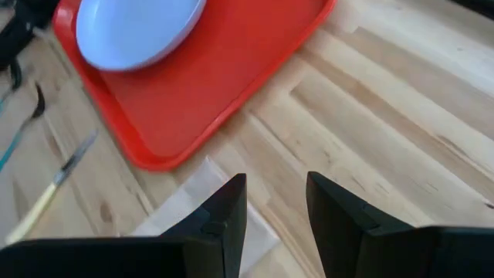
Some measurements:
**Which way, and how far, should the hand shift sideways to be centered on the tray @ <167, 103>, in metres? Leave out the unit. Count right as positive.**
-0.132

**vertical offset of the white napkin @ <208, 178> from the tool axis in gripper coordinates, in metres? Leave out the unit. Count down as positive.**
0.093

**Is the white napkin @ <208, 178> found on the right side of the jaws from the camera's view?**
Nope

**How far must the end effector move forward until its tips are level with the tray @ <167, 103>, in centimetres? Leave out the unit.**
25.3

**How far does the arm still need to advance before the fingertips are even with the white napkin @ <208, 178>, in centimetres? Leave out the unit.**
17.0

